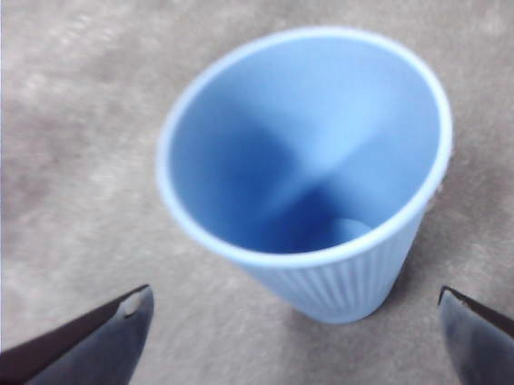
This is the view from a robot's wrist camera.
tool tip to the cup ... 6 cm
